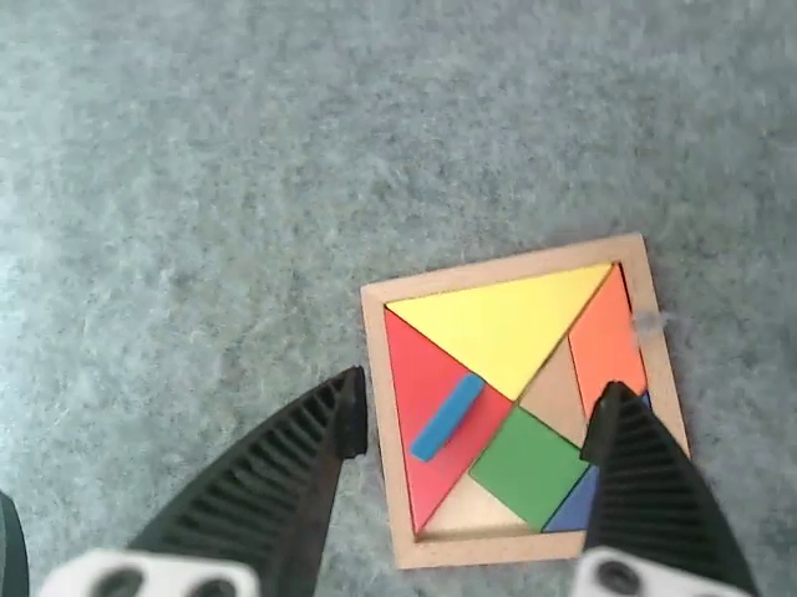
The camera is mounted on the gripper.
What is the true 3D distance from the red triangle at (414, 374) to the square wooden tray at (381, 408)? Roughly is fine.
about 2 centimetres

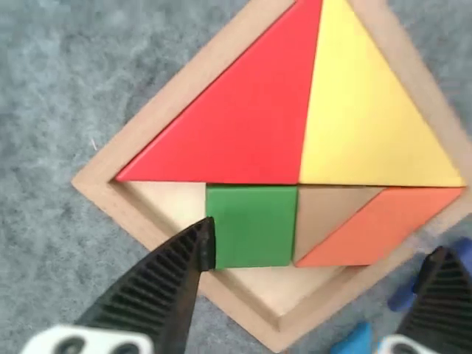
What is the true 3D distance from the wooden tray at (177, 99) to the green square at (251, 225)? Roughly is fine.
about 6 centimetres

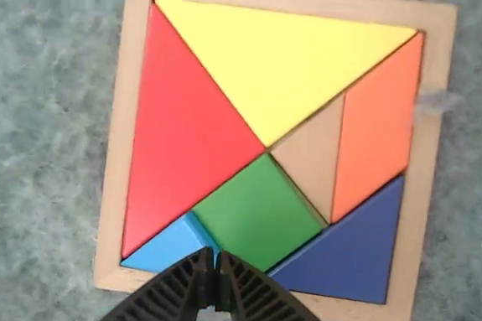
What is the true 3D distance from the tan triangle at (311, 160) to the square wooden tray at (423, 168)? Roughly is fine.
about 4 centimetres

